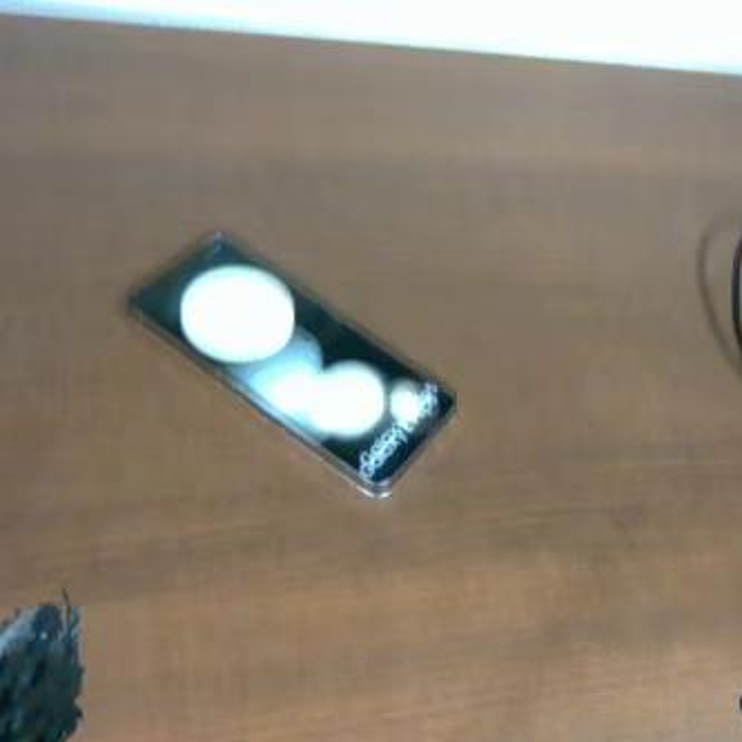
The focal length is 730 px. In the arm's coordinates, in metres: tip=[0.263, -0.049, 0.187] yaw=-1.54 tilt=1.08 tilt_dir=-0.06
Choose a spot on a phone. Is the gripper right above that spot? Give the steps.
Phone: at (362, 404)
Where the gripper would land: below the picture
Error right in the picture: about 0.002 m
Error up in the picture: about 0.178 m
Picture right, in the arm's axes = (cos(yaw), sin(yaw)) = (cos(-1.54), sin(-1.54)) = (0.031, -1.000)
Picture up, in the arm's axes = (-sin(yaw), cos(yaw)) = (1.000, 0.031)
Move = error right * picture right + error up * picture up = 0.002 * (0.031, -1.000) + 0.178 * (1.000, 0.031) = (0.178, 0.004) m
Target = tip + move = (0.263, -0.049) + (0.178, 0.004) = (0.441, -0.045) m
Distance to move = sqrt(0.178^2 + 0.004^2) = 0.178 m
Lined up (within 0.02 m)? 0.178 >= 0.02, so no
